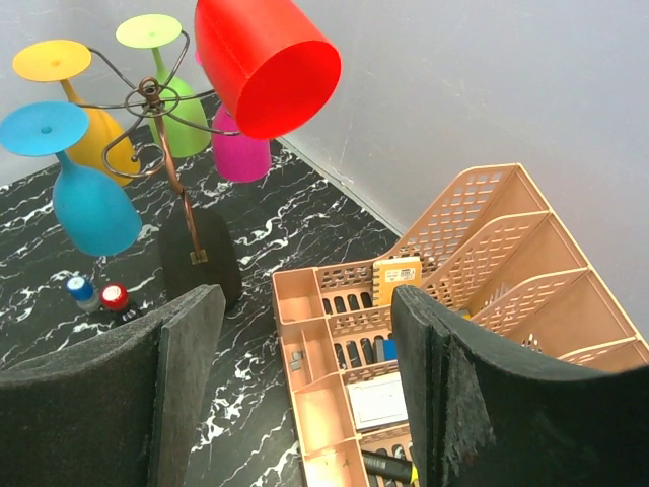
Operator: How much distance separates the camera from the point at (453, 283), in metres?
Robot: I'd estimate 0.567 m.
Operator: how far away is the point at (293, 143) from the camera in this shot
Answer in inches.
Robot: It's roughly 35.0 in from the lens.
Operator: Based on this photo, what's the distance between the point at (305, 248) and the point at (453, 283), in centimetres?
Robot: Around 27.8 cm, point to point.
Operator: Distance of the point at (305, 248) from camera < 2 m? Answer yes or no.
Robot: Yes
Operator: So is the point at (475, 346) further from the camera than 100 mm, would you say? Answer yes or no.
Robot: No
